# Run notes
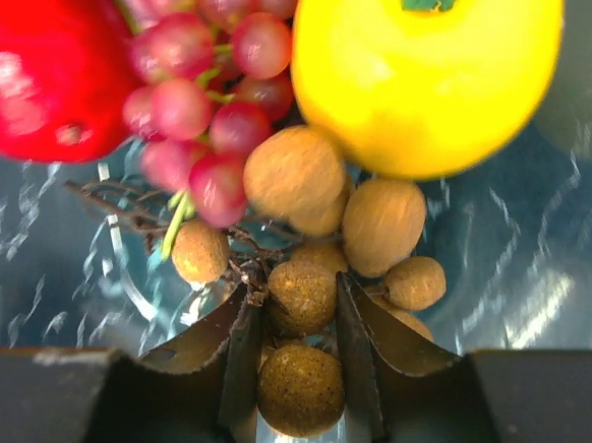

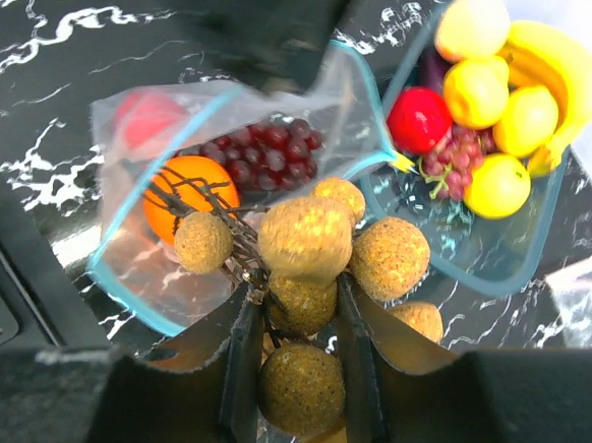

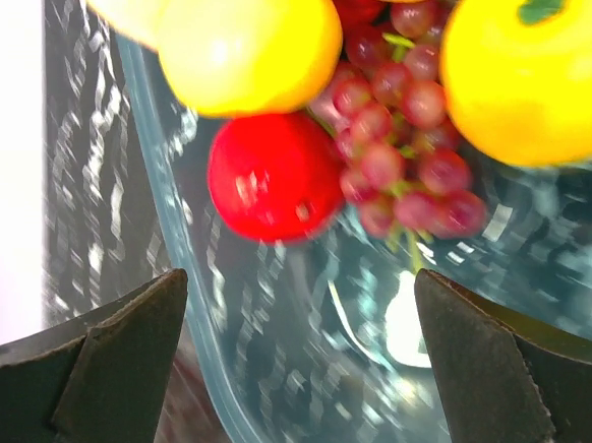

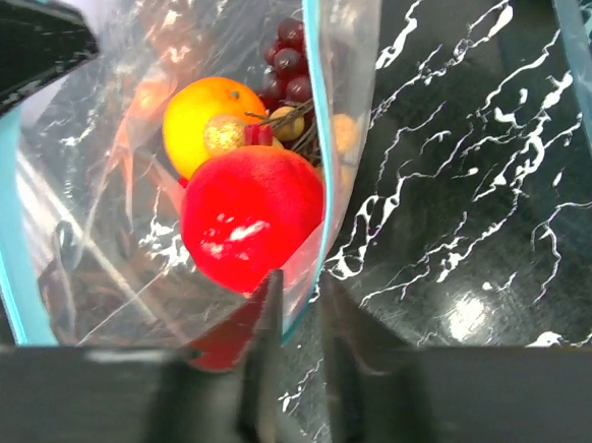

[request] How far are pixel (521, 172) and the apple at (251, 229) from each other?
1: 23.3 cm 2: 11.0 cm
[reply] 1
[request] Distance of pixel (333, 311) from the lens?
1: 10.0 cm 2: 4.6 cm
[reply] 1
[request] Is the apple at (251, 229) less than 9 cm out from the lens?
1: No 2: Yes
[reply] 1
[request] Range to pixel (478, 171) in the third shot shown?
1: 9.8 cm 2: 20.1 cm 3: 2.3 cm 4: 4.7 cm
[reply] 2
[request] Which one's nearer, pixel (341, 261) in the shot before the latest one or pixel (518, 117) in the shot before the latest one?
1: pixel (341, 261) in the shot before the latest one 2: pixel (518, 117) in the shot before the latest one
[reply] 2
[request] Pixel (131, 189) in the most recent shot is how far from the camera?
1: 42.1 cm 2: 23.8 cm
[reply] 1
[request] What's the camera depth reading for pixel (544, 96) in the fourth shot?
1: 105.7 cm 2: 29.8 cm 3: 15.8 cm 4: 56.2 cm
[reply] 2
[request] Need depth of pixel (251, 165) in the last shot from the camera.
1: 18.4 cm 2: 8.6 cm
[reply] 1
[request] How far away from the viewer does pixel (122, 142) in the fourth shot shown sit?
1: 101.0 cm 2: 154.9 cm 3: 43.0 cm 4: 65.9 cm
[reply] 3
